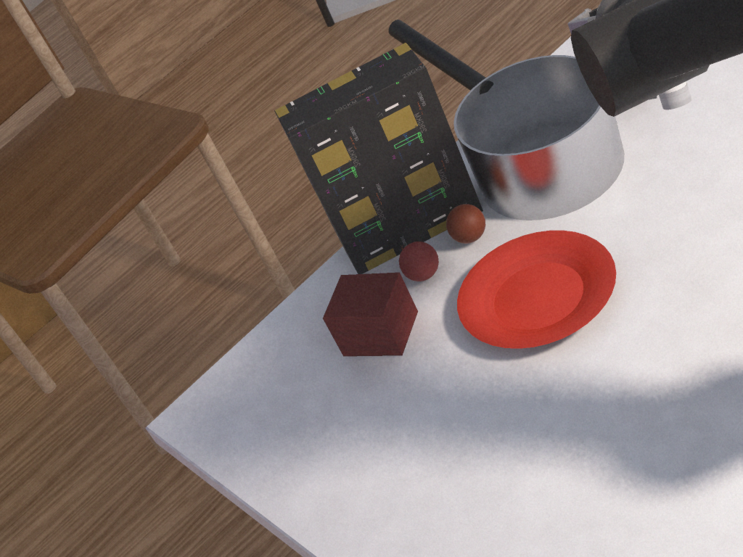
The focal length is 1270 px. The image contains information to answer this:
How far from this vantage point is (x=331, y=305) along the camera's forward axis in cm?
130.3

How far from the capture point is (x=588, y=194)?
135.9cm

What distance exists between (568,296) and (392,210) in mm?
225

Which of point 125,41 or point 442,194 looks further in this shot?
point 125,41

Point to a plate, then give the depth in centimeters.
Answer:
(536, 289), 129.6 centimeters

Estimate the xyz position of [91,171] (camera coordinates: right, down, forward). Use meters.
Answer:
(-0.487, -0.186, 2.209)

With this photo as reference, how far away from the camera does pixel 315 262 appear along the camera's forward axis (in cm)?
256.3

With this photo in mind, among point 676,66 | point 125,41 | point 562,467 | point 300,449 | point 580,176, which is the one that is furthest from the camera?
point 125,41

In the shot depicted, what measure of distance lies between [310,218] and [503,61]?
0.578m

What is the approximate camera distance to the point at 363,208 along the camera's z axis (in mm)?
1368

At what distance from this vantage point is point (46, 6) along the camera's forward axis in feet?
12.965

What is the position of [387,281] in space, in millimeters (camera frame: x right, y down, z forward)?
(17, 3, 1299)

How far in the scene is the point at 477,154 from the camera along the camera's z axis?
134.6 centimetres

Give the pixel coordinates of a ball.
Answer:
(419, 261)

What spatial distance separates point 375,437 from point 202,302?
1417mm

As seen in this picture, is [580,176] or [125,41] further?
[125,41]

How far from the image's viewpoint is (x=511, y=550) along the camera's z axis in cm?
108.5

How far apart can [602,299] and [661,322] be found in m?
0.062

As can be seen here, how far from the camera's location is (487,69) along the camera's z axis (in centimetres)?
283.8
